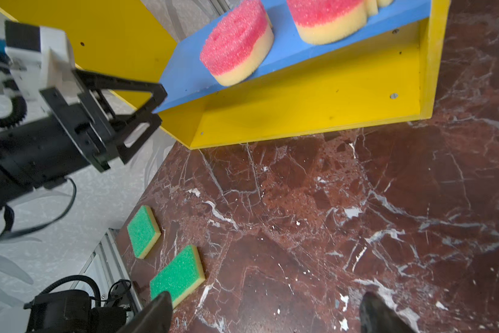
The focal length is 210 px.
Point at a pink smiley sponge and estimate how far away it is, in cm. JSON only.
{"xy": [239, 42], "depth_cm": 24.4}
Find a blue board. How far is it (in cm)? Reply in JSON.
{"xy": [188, 82], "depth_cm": 37.7}
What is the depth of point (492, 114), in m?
0.24
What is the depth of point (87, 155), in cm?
19.4
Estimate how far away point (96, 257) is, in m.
0.60
